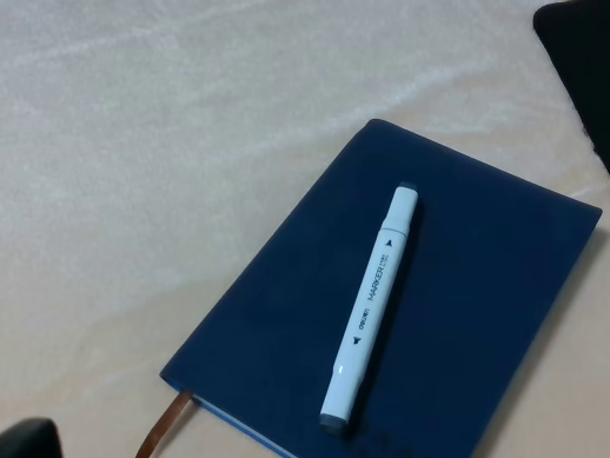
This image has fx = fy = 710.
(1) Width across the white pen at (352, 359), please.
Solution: 1.6 centimetres
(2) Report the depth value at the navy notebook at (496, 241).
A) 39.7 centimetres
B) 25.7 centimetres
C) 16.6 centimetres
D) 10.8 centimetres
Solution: A
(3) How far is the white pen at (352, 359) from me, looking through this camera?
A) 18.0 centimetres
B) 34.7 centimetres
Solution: B
